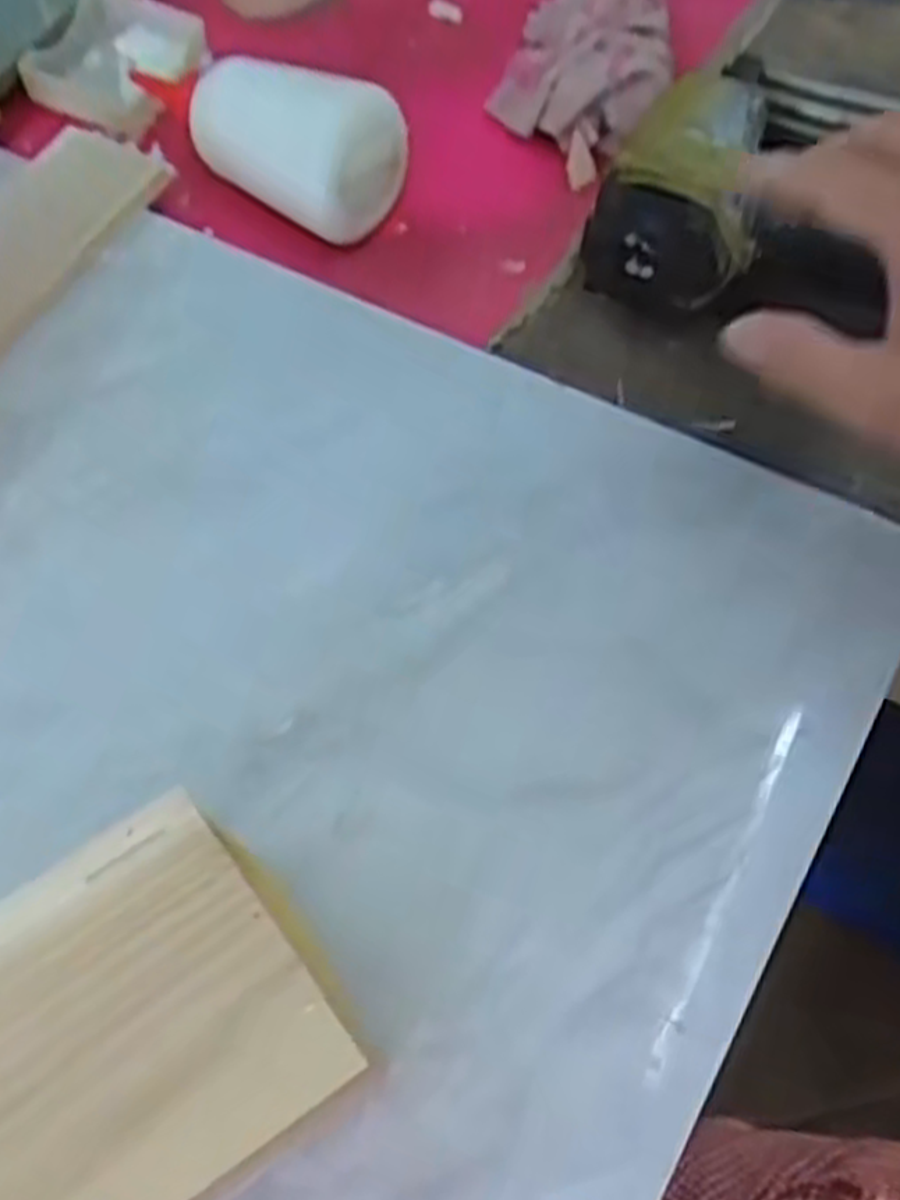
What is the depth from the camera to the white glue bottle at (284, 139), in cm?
51.7
